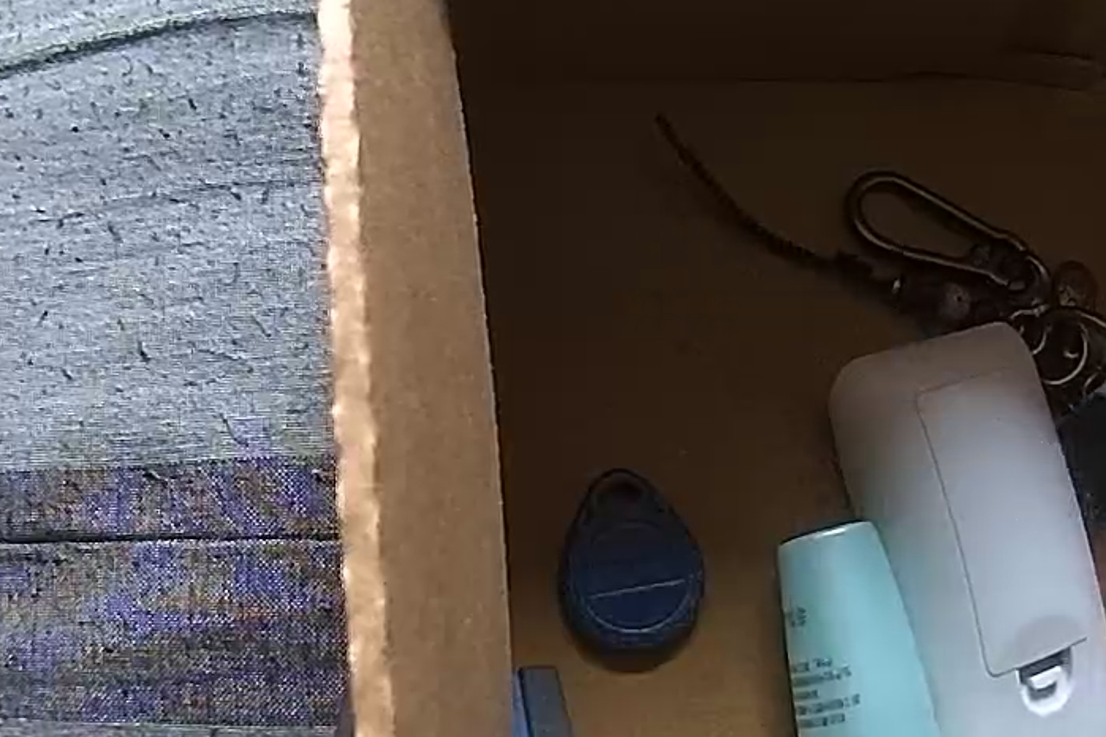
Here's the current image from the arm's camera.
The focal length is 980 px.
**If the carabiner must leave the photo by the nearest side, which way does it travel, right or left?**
right

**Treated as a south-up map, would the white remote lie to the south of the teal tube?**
yes

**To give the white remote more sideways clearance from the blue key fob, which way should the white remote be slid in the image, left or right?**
right

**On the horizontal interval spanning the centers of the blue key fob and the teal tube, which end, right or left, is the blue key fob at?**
left

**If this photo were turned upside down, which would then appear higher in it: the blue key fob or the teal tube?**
the teal tube

